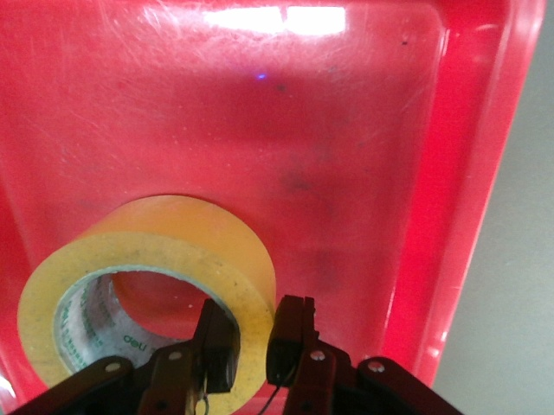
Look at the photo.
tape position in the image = [144, 286]
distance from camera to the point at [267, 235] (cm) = 19
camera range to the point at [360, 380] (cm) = 10
